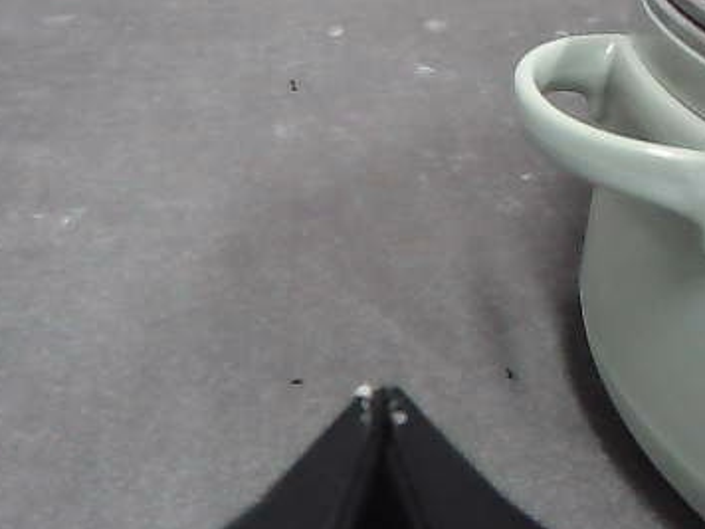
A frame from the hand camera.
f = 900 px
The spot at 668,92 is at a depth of 20.5 centimetres.
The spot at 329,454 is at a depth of 10.7 centimetres.
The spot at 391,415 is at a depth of 12.0 centimetres.
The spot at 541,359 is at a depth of 31.2 centimetres.
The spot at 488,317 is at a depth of 33.1 centimetres.
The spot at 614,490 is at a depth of 26.5 centimetres.
